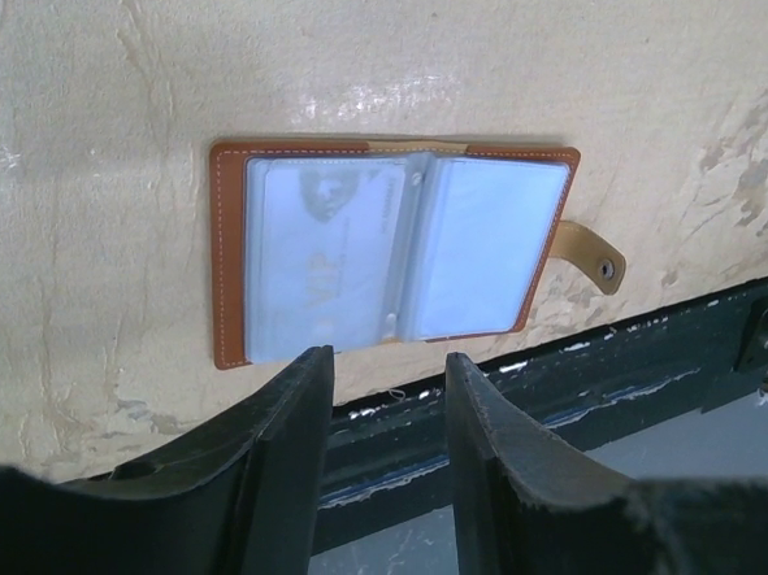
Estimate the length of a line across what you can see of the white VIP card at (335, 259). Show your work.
Real size ≈ 5.7 cm
Endpoints: (252, 258), (390, 260)
Size in pixels = √((390 - 252)² + (260 - 258)²) = 138 px
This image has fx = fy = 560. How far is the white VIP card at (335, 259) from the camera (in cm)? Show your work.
Depth = focal length · real size / size in pixels = 560 · 5.7 / 138 = 23.1 cm
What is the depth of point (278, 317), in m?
0.231
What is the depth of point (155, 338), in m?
0.225
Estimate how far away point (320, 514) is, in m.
0.322
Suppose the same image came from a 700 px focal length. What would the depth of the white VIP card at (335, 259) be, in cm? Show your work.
Depth = focal length · real size / size in pixels = 700 · 5.7 / 138 = 28.9 cm
